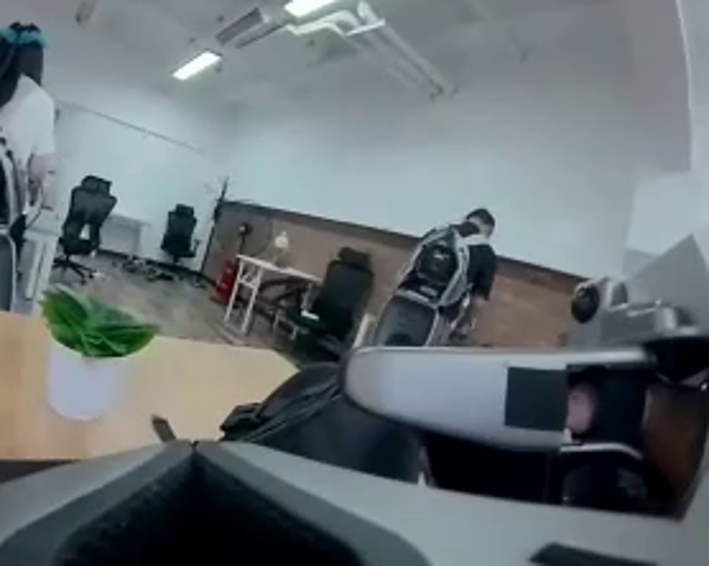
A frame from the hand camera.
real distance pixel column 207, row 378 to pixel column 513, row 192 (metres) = 3.02
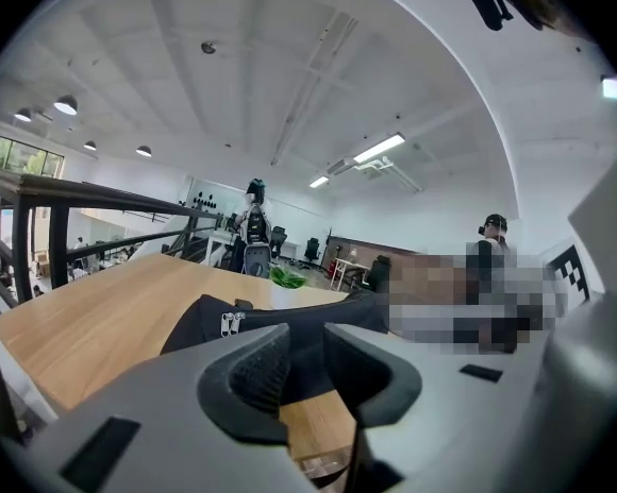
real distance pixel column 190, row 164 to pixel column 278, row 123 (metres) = 3.85
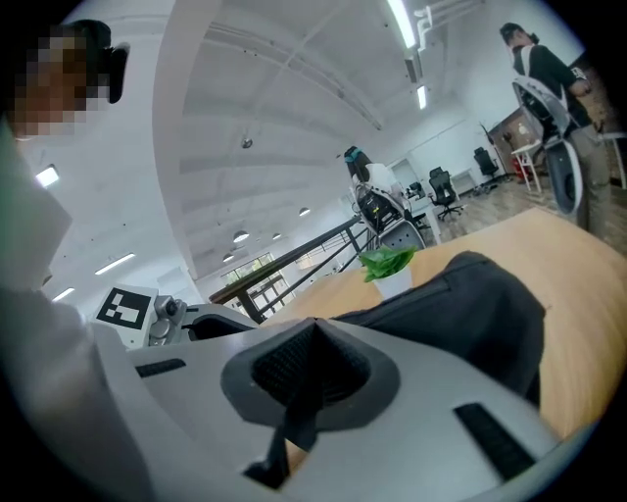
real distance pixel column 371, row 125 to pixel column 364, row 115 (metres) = 0.95
